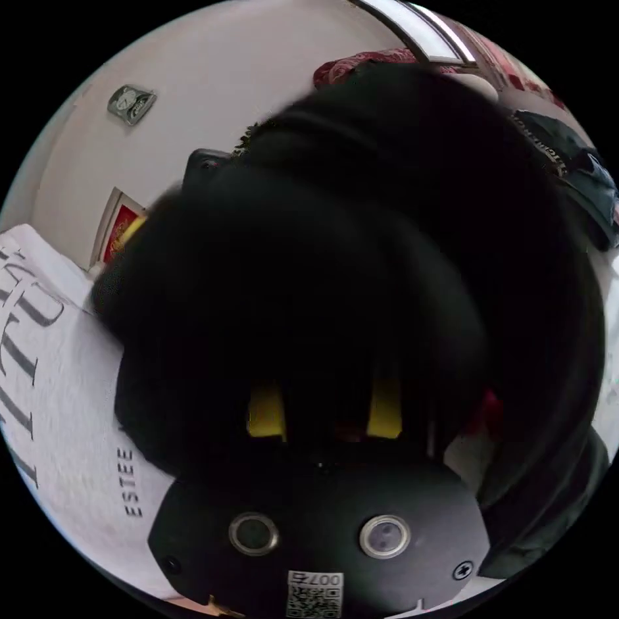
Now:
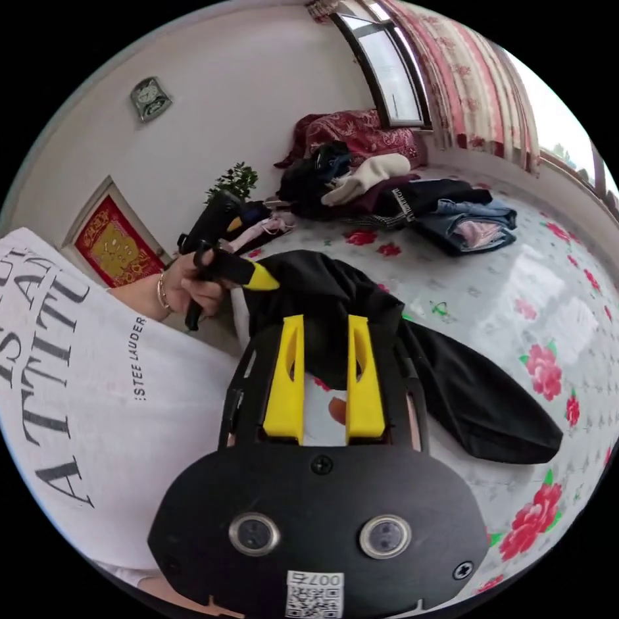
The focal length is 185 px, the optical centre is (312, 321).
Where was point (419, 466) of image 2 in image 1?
on the gripper
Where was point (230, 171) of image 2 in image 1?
[242, 143]
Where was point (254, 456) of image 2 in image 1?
on the gripper
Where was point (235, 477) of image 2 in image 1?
on the gripper
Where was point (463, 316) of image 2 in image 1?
out of view
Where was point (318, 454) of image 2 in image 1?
on the gripper
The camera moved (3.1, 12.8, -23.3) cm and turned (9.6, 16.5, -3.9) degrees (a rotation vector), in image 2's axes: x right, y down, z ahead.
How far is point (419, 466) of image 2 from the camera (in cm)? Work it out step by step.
In image 1: it moves with the camera, so can't triangulate
Estimated depth ≈ 4.0 cm
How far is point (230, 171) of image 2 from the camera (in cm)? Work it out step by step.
In image 1: (242, 143)
Lens distortion: too large to triangulate
Estimated depth ≈ 100.5 cm
